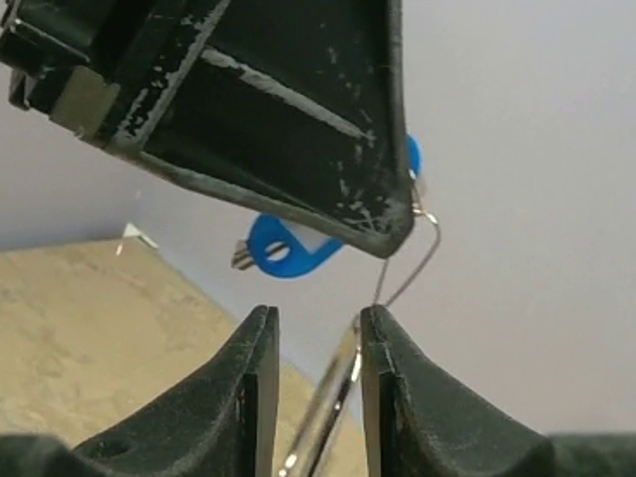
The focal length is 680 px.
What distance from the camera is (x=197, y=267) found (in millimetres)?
951

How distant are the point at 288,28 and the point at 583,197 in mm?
613

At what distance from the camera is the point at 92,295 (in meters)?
0.798

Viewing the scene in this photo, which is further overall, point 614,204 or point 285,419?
point 285,419

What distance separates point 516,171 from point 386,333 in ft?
2.057

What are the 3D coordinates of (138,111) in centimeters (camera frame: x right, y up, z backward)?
(-3.0, 2.1, -11.2)

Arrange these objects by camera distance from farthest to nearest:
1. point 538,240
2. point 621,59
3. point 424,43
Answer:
point 424,43 → point 538,240 → point 621,59

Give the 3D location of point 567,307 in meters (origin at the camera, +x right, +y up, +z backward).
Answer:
(0.258, -0.071, -0.694)

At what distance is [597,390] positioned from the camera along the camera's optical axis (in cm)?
68.5

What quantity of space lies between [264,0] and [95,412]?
0.580m

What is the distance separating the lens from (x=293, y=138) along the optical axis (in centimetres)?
14.1

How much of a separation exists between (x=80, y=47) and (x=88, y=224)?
2.958 feet

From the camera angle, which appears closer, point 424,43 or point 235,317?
point 424,43

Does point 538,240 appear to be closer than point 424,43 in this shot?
Yes

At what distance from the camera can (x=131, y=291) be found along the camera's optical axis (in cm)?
83.8

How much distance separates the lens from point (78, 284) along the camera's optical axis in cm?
80.4

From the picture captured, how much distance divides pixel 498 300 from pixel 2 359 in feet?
1.660

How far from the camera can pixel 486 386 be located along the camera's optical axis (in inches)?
29.39

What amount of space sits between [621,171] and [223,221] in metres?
0.503

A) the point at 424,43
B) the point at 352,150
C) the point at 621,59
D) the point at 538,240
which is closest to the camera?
the point at 352,150

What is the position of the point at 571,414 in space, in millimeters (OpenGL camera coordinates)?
(265, -184, -700)

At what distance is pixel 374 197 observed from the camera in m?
0.157

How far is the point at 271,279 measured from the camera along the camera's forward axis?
0.891 meters
